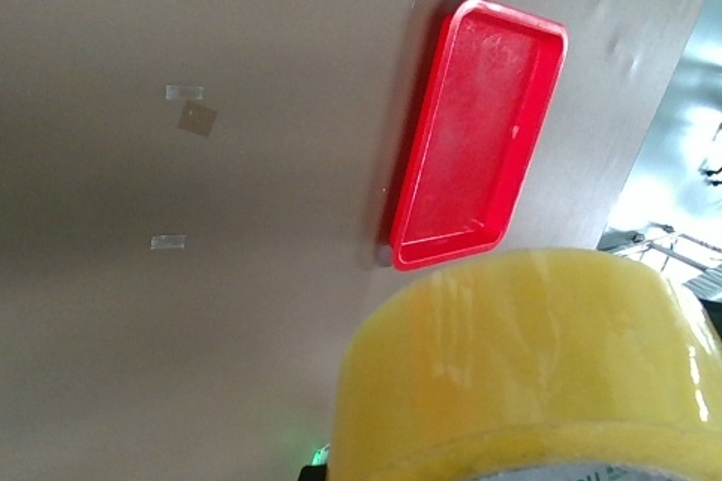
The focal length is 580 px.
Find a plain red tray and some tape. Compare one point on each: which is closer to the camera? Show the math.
Plain red tray: pixel (498, 62), depth ≈ 74.0 cm
Tape: pixel (541, 396), depth ≈ 10.1 cm
Comparison: 10.1 < 74.0
Closer to the camera: tape
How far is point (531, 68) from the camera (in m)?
0.800
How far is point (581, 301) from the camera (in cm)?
11.6
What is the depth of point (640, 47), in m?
1.058
